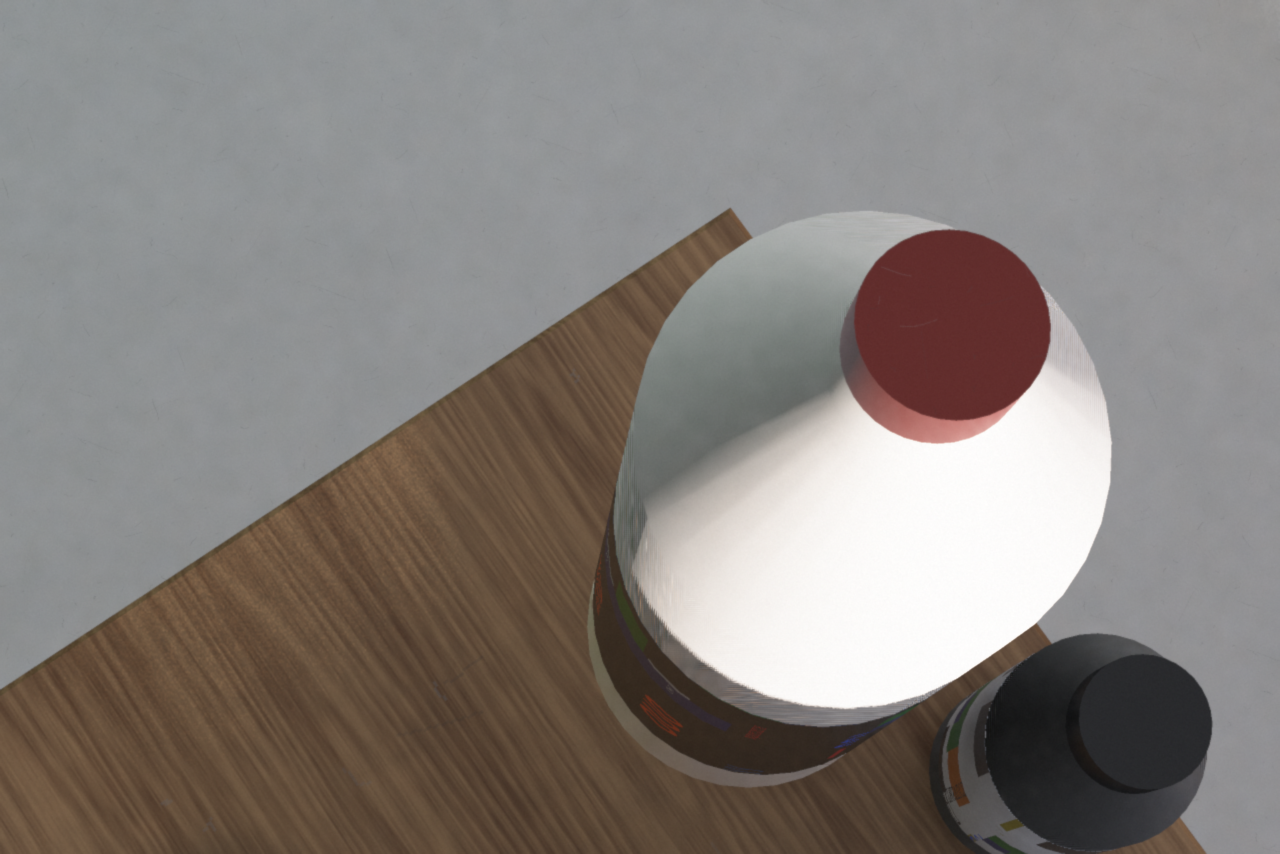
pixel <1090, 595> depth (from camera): 59.5 inches
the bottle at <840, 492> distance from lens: 15.5 inches
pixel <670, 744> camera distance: 24.1 inches
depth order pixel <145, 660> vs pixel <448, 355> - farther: pixel <448, 355>
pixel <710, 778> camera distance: 25.4 inches
